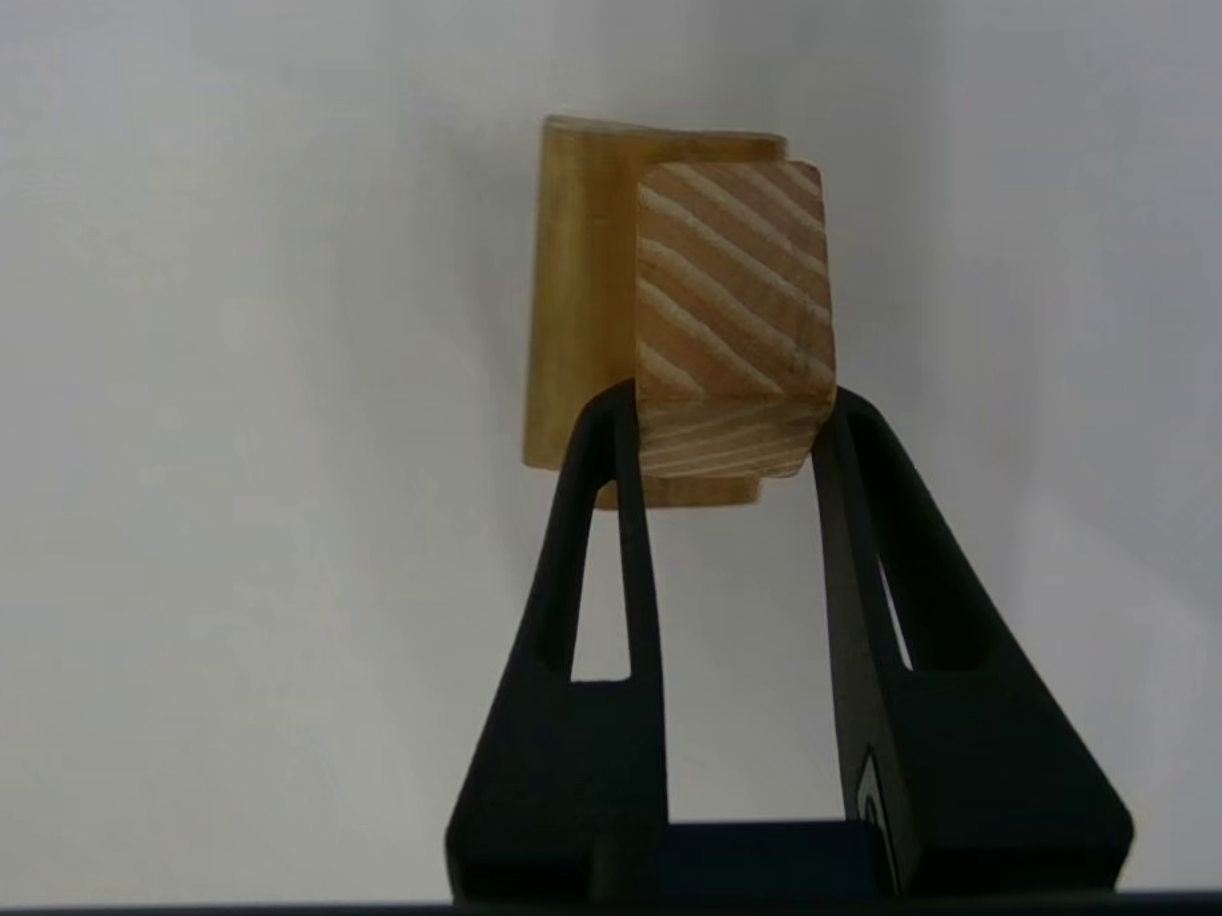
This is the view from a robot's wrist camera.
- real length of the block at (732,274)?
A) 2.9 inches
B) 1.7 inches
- B
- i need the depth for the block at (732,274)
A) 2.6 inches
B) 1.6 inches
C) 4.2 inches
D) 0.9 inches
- C
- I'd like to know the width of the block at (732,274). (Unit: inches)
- 1.0 inches.
